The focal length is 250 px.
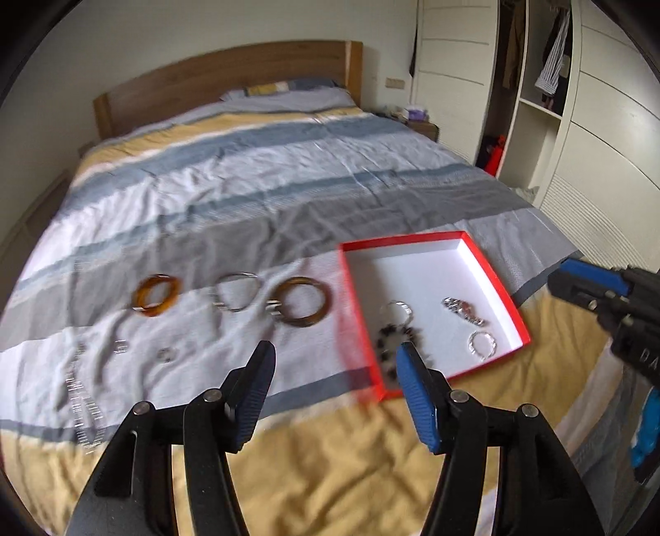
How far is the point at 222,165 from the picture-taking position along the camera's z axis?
2.126 ft

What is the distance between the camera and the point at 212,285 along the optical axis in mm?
336

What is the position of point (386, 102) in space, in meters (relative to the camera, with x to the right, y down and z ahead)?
(0.406, -1.405, 1.610)

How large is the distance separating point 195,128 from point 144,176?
1.521 ft

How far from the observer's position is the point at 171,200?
51.0 centimetres

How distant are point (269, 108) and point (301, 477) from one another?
1.472m

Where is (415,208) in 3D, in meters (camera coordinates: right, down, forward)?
(0.161, -0.146, 0.478)

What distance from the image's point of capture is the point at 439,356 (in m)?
0.273

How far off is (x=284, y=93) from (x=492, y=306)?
1488 millimetres

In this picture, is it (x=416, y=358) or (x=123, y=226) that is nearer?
(x=416, y=358)

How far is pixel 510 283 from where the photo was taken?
1.121 ft

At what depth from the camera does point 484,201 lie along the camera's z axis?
526mm

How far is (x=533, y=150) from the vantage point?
116.6 cm

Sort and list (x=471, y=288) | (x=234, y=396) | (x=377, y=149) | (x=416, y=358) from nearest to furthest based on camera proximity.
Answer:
1. (x=234, y=396)
2. (x=416, y=358)
3. (x=471, y=288)
4. (x=377, y=149)

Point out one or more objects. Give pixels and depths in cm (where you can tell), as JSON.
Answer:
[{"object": "amber bangle", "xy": [157, 295]}, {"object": "silver chain", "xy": [82, 396]}, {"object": "brown bangle", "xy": [303, 301]}, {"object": "twisted silver bangle", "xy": [397, 309]}, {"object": "silver ring bangle", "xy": [236, 290]}, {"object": "red box", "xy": [499, 288], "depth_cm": 29.8}]

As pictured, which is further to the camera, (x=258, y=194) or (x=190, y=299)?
(x=258, y=194)

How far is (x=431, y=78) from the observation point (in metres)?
1.328

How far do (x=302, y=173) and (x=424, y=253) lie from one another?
37.3 centimetres
